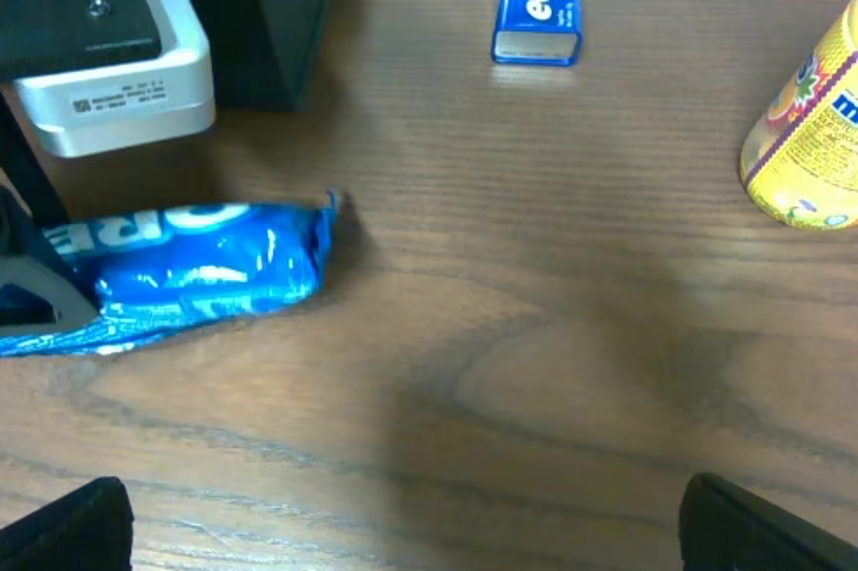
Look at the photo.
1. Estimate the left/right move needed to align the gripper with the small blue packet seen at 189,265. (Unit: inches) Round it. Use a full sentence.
Relative to the jaws, the side-to-side position of the small blue packet seen at 189,265 is 3 inches to the left.
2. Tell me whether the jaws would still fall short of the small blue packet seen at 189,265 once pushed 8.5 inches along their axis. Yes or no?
no
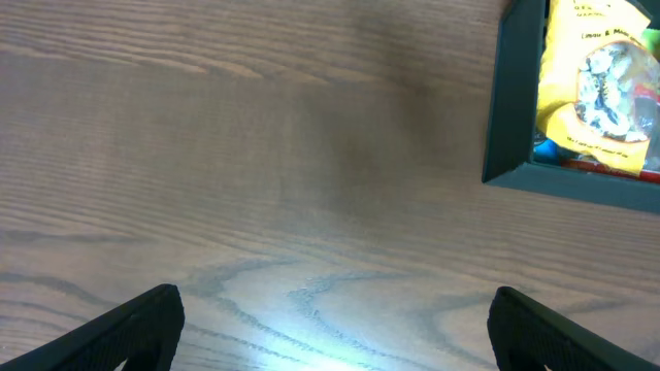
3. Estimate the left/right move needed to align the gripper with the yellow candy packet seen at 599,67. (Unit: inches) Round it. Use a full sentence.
Relative to the jaws, the side-to-side position of the yellow candy packet seen at 599,67 is 8 inches to the right.
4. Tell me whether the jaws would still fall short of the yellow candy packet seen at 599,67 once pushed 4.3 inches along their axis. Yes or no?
yes
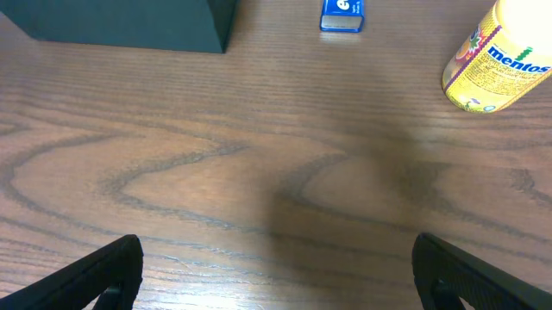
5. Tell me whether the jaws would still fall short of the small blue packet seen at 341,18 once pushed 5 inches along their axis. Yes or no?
yes
